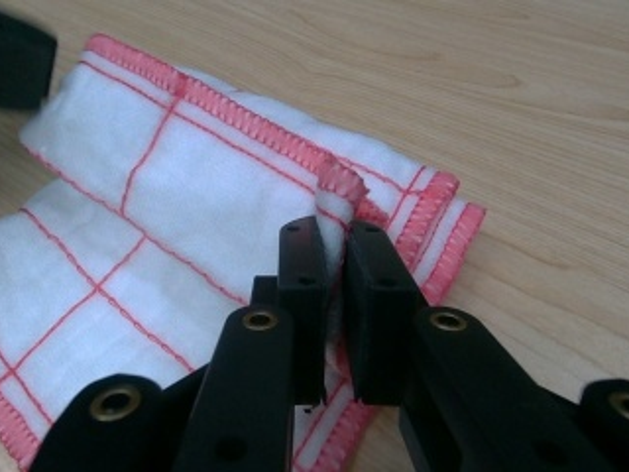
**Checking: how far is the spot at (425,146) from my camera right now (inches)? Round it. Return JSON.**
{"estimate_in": 7}

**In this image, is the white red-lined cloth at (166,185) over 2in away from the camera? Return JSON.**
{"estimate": true}

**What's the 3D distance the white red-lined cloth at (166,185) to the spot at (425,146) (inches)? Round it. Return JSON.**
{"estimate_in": 5}

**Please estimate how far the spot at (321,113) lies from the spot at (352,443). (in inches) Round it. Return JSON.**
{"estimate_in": 6}

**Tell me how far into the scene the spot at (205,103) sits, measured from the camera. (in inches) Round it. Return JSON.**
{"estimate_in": 4}

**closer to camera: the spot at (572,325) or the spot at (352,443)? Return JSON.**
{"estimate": "spot at (352,443)"}

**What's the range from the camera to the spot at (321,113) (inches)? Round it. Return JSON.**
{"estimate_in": 8}

